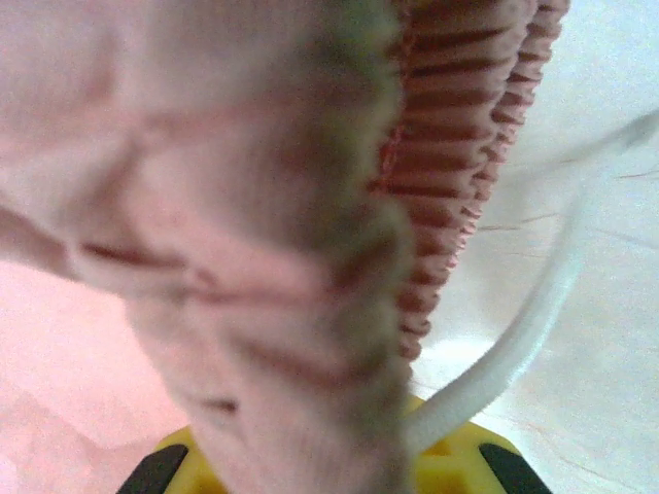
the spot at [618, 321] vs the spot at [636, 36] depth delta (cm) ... 2
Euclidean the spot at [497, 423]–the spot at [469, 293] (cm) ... 6
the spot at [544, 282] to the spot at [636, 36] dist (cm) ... 8
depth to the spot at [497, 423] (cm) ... 16
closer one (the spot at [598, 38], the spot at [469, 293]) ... spot at [598, 38]
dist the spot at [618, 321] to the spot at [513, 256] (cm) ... 4
